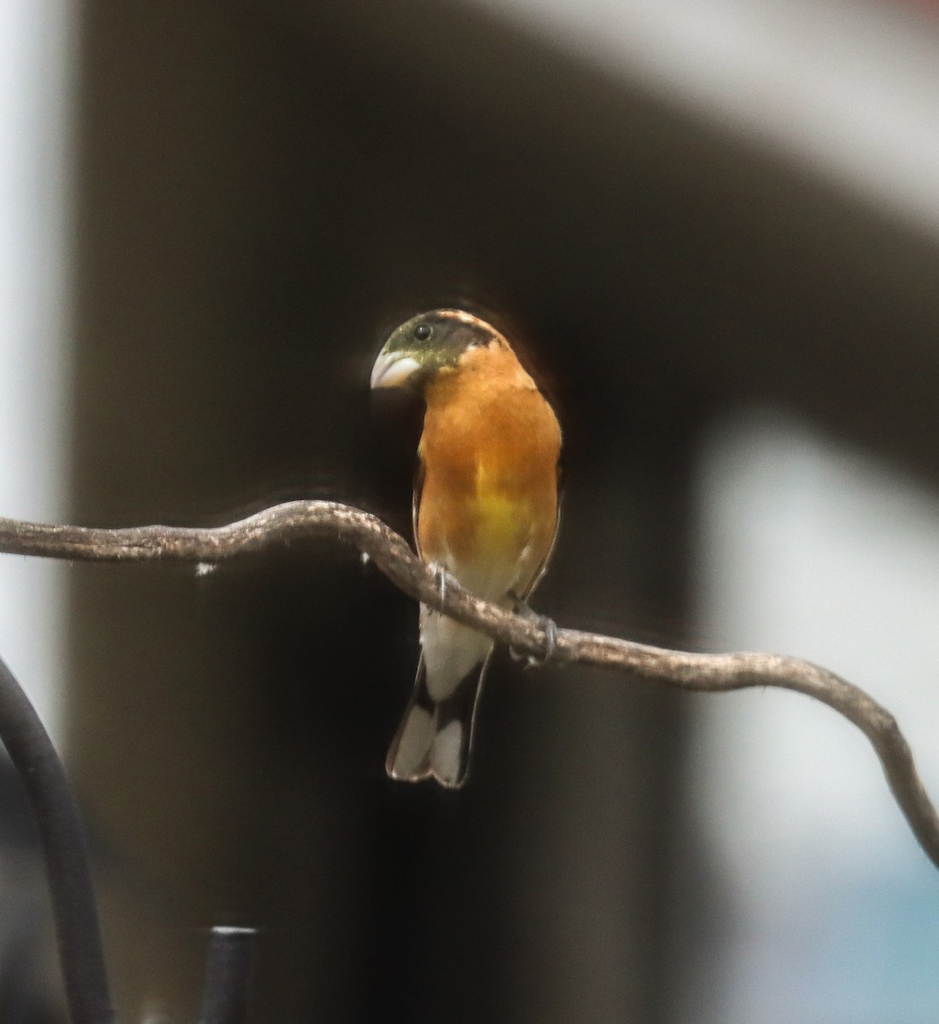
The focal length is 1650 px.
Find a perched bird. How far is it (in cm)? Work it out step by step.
Pixel: (470, 514)
Edge pixels: (450, 784), (482, 322)
Span in pixels = √((482 − 450)² + (784 − 322)²) = 463 px
Real span ≈ 17.2 cm
Depth = focal length × real span ÷ span in pixels = 1650 × 17.2 ÷ 463 = 61.3 cm
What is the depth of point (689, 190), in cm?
65.5
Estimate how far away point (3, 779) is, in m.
0.522
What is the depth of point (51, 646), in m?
0.521
